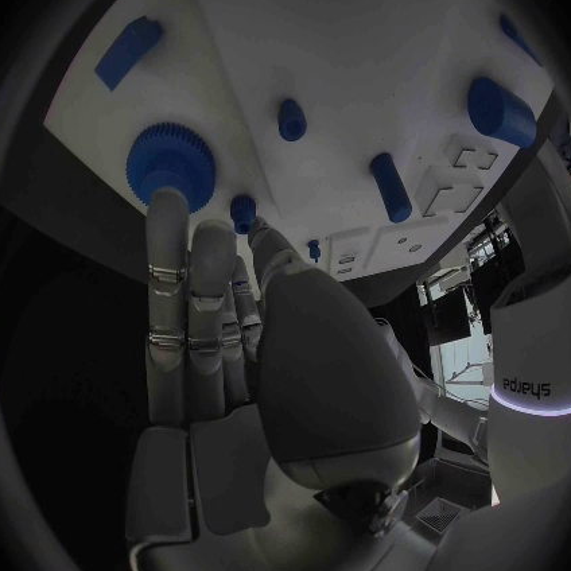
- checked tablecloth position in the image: not visible
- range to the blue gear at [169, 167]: 3.3 inches
